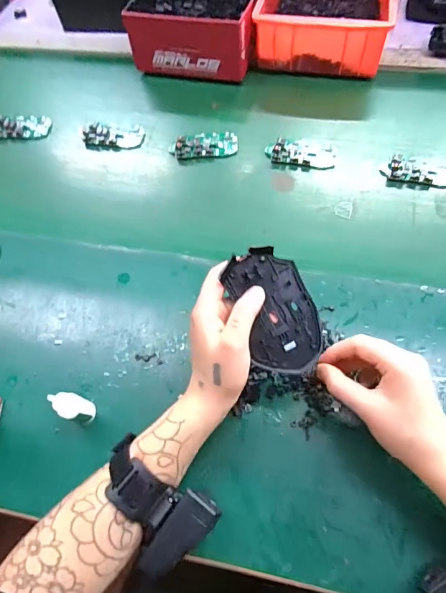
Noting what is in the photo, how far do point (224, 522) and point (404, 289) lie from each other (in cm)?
30.3

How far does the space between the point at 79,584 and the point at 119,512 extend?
0.06 metres

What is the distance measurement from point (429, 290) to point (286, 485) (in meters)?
0.26

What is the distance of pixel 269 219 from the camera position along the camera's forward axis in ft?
1.67

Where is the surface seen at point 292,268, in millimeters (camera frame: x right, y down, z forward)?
(64, -26, 362)

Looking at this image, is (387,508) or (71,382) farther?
(71,382)

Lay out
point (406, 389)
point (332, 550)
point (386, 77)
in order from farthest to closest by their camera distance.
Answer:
1. point (386, 77)
2. point (332, 550)
3. point (406, 389)

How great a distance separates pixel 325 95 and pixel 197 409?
0.53 m

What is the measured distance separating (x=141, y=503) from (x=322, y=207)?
38.8 cm

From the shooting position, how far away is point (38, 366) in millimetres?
443

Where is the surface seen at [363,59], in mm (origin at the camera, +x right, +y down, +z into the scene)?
(214, -360, 589)

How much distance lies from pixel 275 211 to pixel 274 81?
0.28 meters

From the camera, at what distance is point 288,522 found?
0.36 meters

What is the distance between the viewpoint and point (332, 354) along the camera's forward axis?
35.5 centimetres

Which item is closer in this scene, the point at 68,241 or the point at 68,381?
the point at 68,381

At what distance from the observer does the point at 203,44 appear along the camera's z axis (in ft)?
1.96

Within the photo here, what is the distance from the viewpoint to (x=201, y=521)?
0.32 m

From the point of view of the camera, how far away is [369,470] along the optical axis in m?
0.36

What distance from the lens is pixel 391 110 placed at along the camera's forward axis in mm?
583

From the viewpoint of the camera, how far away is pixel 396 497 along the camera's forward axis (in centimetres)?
35.0

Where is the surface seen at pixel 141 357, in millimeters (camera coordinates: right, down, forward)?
(-88, 66, 435)

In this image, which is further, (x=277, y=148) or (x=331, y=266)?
(x=277, y=148)

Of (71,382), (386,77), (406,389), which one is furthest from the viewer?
(386,77)
